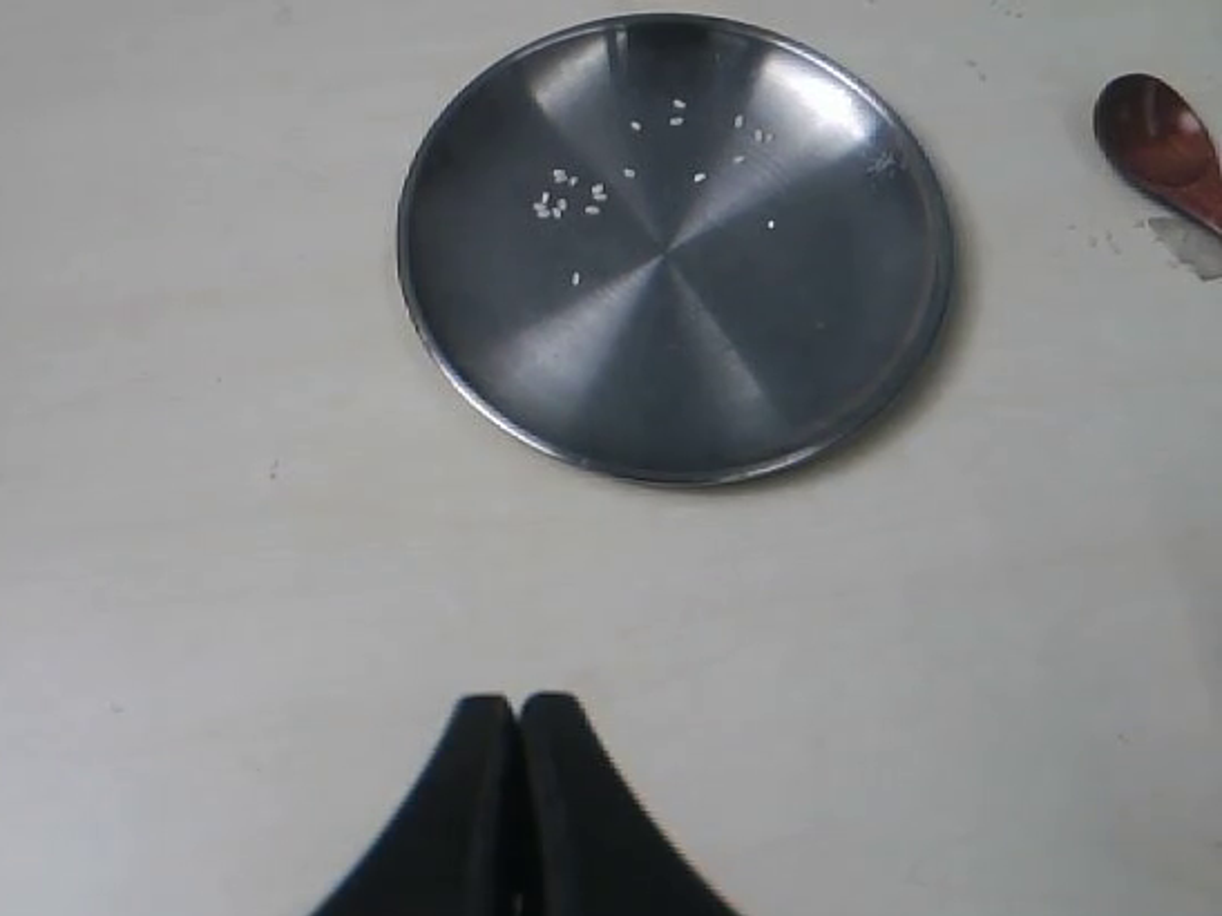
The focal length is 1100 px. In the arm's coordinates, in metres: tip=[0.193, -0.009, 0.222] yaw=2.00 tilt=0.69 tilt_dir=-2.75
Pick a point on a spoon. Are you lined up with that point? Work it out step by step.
Spoon: at (1149, 132)
Spot straight below the gripper: (478, 832)
Error right in the image: about 0.256 m
Error up in the image: about 0.262 m
Image right, in the arm's axes = (cos(yaw), sin(yaw)) = (cos(2.00), sin(2.00)) = (-0.416, 0.909)
Image up, in the arm's axes = (-sin(yaw), cos(yaw)) = (-0.909, -0.416)
Move = error right * image right + error up * image up = 0.256 * (-0.416, 0.909) + 0.262 * (-0.909, -0.416) = (-0.345, 0.124) m
Goal = tip + move = (0.193, -0.009) + (-0.345, 0.124) = (-0.152, 0.115) m
Length of the move = sqrt((-0.345)^2 + 0.124^2) = 0.367 m
Lined up (within 0.02 m)? 0.367 >= 0.02, so no
